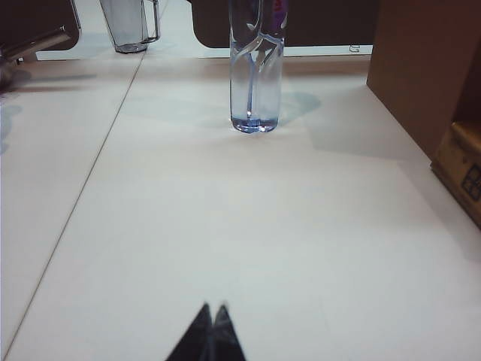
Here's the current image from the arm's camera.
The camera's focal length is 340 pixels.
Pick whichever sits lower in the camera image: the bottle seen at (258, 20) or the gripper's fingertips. The gripper's fingertips.
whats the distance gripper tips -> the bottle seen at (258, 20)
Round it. Approximately 33 centimetres.
